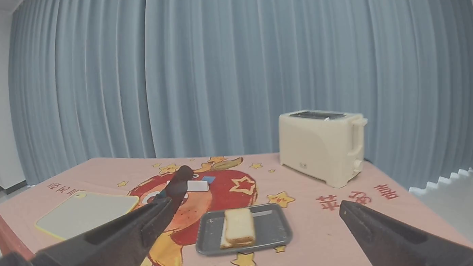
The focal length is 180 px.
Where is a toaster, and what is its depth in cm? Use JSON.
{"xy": [320, 145], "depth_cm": 40.8}
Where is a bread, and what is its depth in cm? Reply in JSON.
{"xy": [239, 226], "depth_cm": 26.4}
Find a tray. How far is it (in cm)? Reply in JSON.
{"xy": [275, 236], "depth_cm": 25.7}
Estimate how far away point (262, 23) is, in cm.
105.4
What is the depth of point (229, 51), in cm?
109.3
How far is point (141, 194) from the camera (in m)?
0.403
